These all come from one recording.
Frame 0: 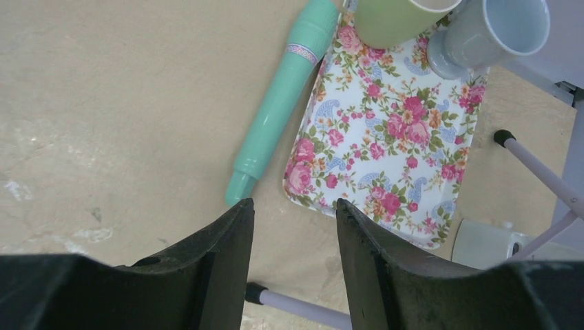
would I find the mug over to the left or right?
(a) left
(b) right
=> (b) right
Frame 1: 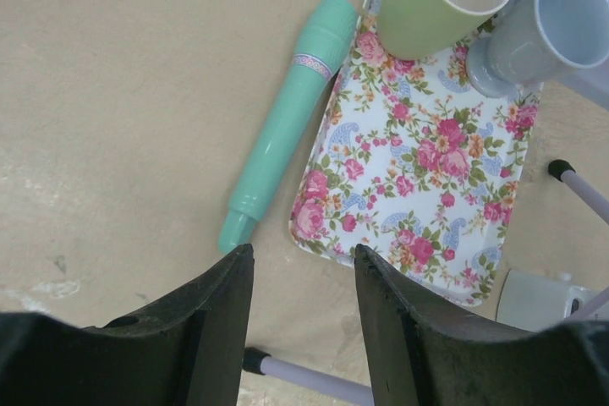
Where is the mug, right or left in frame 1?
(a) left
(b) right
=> (b) right
